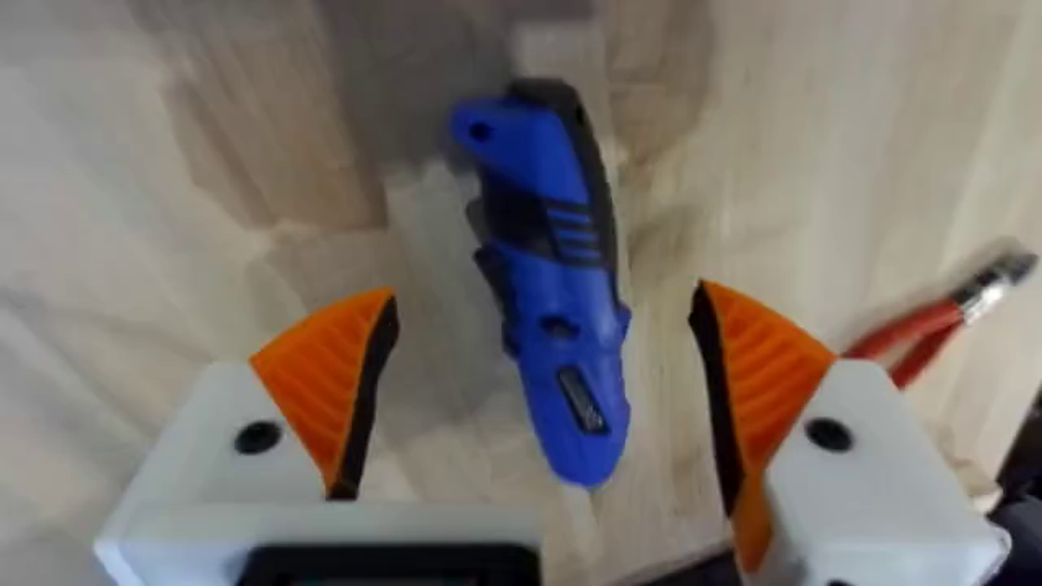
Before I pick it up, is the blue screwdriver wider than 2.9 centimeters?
Yep

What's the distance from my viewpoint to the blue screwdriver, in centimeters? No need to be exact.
22 centimeters

